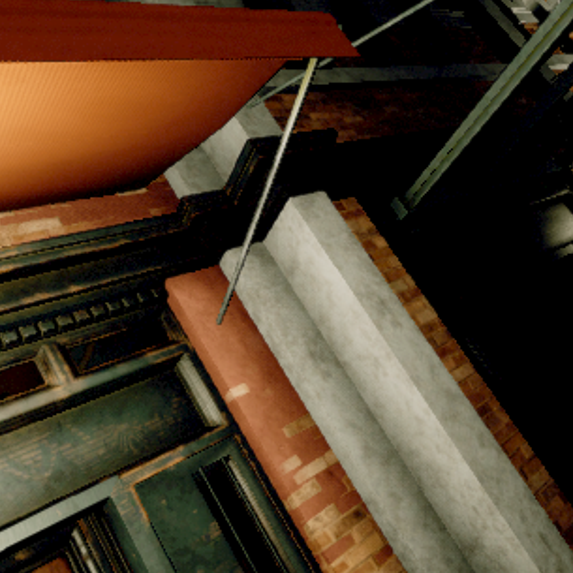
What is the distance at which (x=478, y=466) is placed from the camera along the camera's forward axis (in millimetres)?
3190

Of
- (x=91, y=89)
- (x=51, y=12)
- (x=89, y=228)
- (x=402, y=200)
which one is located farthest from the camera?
(x=402, y=200)

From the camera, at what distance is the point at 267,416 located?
3583mm

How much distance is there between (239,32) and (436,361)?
7.18ft

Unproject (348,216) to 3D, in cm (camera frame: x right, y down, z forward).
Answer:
(45, -48, 415)

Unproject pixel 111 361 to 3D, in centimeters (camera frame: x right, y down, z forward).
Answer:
(-98, 44, 360)

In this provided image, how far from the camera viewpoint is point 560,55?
700 centimetres

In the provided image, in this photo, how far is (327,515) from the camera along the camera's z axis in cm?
338

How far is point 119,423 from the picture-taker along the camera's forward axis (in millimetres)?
3459

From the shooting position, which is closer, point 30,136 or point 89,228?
point 30,136

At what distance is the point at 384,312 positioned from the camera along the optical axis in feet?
11.7

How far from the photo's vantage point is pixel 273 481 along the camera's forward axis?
348 cm

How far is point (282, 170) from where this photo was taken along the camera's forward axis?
382 centimetres

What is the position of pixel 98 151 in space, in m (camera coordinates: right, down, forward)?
(-0.88, -0.65, 3.04)

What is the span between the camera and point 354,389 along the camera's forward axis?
12.2ft

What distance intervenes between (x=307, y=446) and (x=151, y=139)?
1912mm

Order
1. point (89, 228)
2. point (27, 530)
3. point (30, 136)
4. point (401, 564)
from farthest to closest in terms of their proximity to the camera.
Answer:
point (89, 228) > point (401, 564) > point (27, 530) > point (30, 136)

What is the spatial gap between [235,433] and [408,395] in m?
1.04

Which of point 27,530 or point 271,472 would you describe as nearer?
point 27,530

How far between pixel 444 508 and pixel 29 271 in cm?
267

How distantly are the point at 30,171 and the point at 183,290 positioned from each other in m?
1.14

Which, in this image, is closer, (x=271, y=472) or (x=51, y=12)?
(x=51, y=12)

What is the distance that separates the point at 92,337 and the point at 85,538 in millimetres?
1302
